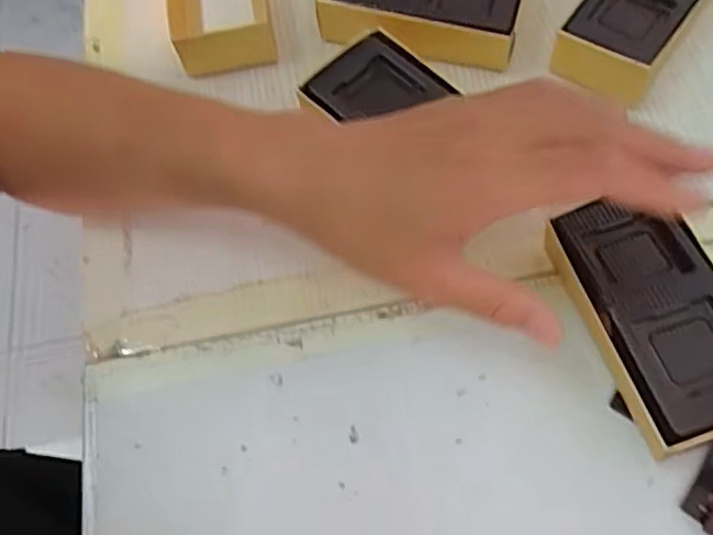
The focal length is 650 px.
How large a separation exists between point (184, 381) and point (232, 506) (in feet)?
0.207

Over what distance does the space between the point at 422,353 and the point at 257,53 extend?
0.199 metres

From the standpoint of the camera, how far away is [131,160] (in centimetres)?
28.7

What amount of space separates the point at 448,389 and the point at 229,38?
225 mm

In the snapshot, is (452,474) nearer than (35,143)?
Yes

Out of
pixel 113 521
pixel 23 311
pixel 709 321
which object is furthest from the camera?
pixel 23 311

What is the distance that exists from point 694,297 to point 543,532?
11.7cm

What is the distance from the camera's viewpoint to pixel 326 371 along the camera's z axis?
305mm

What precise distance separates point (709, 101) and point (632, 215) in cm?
11.4

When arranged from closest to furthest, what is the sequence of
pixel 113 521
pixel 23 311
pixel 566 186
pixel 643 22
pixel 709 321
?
pixel 566 186
pixel 709 321
pixel 113 521
pixel 643 22
pixel 23 311

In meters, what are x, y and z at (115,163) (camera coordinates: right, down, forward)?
(-0.106, -0.046, 0.292)

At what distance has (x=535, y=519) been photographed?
26.7 cm

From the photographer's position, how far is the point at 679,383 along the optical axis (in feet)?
0.833

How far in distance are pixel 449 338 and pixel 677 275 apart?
0.104 meters

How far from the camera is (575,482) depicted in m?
0.272

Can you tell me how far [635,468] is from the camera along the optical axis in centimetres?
27.4

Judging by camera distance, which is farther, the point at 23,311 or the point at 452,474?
the point at 23,311

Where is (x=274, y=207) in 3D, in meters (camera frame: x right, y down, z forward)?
(-0.033, -0.025, 0.266)

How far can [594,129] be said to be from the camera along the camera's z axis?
22.6cm

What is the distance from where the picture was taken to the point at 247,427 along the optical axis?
0.973 feet

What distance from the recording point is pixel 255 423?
297 mm

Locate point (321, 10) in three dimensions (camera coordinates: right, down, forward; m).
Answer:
(-0.020, -0.146, 0.369)

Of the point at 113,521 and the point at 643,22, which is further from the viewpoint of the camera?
the point at 643,22
